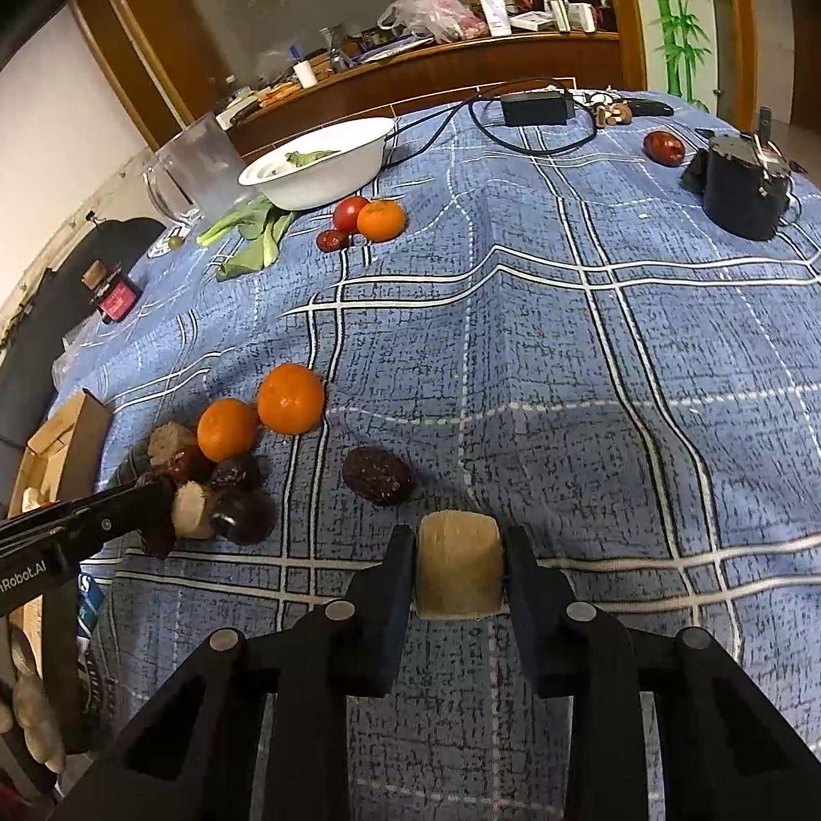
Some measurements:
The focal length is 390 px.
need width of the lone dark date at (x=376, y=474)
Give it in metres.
I'd estimate 0.021 metres.
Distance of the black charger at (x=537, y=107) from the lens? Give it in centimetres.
It's 28.8 centimetres away.
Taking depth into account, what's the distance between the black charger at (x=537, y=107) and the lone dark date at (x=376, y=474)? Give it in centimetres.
Straight line: 40.1 centimetres.
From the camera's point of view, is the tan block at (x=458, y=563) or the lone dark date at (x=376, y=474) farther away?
That would be the lone dark date.
